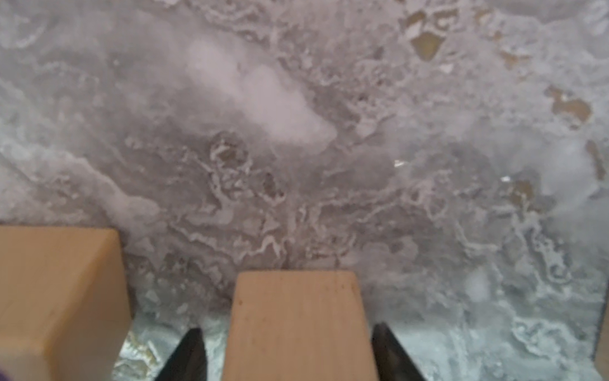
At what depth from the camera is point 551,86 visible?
0.247ft

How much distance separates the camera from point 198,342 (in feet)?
0.305

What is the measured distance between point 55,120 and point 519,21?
9.3 centimetres

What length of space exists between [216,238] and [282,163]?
24mm

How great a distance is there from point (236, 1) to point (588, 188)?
0.085 metres

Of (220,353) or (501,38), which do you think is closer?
(501,38)

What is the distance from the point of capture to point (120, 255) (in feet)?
0.297

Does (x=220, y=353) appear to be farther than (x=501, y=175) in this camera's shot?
Yes

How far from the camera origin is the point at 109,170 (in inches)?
3.19

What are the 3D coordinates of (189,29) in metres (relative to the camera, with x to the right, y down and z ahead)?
(-0.022, -0.028, 0.067)

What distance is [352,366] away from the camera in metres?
0.077

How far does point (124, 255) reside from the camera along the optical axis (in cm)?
9.3

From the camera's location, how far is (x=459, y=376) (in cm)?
11.8

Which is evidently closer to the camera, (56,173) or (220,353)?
(56,173)

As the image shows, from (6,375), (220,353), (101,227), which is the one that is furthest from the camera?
(220,353)

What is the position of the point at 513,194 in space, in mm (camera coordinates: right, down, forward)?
(47, 0, 88)

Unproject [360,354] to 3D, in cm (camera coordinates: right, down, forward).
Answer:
(1.1, 2.9, 7.9)

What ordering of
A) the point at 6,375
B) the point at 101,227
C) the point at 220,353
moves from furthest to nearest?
the point at 220,353 → the point at 101,227 → the point at 6,375

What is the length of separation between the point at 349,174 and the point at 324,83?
20mm

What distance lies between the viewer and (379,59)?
7.1 centimetres

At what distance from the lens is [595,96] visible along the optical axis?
77mm
